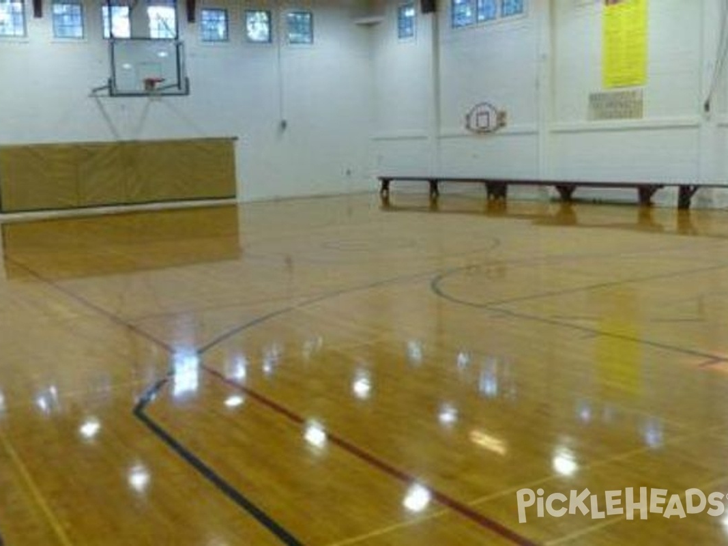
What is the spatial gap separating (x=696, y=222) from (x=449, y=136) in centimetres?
922

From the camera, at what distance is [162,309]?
760 centimetres

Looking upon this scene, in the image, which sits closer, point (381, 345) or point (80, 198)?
point (381, 345)

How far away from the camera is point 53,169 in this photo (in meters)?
19.4

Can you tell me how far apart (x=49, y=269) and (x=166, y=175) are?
10646 mm

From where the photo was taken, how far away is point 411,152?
75.4ft

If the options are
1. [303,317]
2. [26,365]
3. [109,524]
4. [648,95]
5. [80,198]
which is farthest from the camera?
[80,198]

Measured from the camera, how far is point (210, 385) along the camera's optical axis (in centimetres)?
512

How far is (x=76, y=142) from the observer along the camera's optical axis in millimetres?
19689

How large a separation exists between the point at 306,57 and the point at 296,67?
16.0 inches

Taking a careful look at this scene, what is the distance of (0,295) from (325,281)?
3247 mm

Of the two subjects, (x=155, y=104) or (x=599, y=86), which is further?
(x=155, y=104)

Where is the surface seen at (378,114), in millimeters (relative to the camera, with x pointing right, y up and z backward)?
(391, 4335, -23914)

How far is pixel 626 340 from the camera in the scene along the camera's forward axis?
19.1 feet

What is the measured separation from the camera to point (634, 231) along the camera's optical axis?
12298 millimetres

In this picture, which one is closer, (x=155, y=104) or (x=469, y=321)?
(x=469, y=321)

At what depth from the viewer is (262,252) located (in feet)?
37.3

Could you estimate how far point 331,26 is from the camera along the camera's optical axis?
75.5ft

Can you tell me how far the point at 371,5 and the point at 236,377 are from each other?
65.2 feet

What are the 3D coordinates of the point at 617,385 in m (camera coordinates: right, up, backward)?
(1.38, -0.61, -4.80)

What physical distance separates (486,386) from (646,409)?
89cm

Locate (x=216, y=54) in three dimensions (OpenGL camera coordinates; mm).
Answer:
(-3588, 5324, -21247)

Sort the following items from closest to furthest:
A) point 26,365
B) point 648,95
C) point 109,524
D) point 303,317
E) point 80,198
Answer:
point 109,524 < point 26,365 < point 303,317 < point 648,95 < point 80,198
